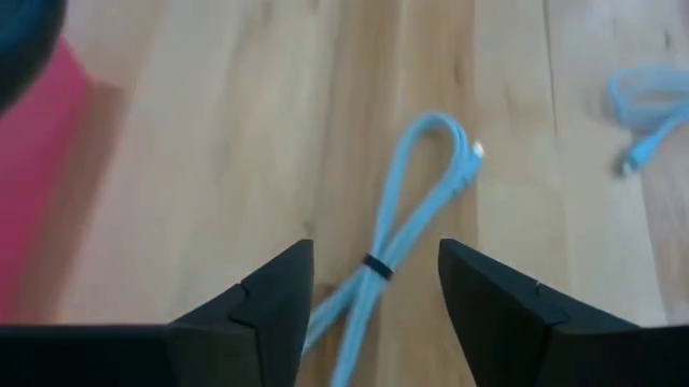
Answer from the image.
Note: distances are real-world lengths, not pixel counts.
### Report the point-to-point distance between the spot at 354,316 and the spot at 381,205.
approx 5.0 cm

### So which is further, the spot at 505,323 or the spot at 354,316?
That's the spot at 354,316.

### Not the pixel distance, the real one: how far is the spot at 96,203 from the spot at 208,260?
It comes to 5.8 cm.

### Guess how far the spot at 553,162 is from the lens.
The camera is 17.6 cm from the spot at 553,162.

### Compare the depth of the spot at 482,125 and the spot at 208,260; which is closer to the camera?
The spot at 208,260 is the nearer one.

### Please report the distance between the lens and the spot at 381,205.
Its depth is about 16.0 cm.

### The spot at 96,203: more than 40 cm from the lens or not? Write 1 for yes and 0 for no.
0

